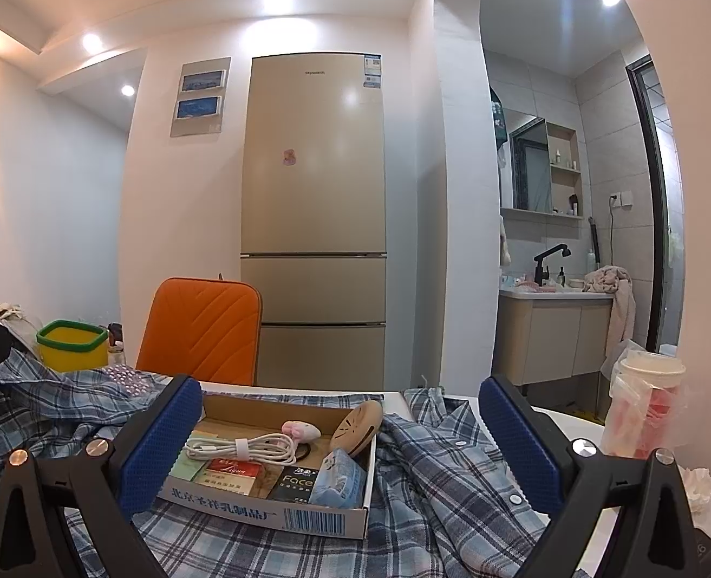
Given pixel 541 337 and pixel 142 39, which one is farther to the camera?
pixel 142 39

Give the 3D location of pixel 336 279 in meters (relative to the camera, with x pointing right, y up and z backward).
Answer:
(-0.068, 0.034, -1.160)

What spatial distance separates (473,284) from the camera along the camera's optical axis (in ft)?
4.20

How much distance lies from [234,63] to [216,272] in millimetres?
1233

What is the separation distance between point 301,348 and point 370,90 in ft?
3.29

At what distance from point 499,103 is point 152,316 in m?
1.61

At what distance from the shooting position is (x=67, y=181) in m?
2.10

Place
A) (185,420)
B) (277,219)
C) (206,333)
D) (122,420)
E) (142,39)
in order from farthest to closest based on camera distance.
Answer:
1. (142,39)
2. (277,219)
3. (206,333)
4. (122,420)
5. (185,420)

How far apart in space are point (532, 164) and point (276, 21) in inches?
69.45

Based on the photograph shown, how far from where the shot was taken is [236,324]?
601mm

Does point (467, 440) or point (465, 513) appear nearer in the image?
point (465, 513)

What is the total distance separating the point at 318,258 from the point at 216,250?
2.495ft

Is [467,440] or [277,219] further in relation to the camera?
[277,219]

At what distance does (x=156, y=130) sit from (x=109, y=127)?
191.9 centimetres

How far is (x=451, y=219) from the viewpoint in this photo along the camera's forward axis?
49.28 inches

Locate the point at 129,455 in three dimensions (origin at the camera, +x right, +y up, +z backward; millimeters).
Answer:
(-54, -41, -59)

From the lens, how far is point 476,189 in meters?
1.25

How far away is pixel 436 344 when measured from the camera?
137.8 cm

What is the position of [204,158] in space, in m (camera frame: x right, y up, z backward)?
(-0.809, 0.698, -1.561)

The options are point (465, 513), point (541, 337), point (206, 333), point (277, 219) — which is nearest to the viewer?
point (465, 513)

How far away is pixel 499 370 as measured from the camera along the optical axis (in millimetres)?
1440

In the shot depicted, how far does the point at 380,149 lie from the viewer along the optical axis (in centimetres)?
113.5

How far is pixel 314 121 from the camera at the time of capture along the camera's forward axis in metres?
1.10
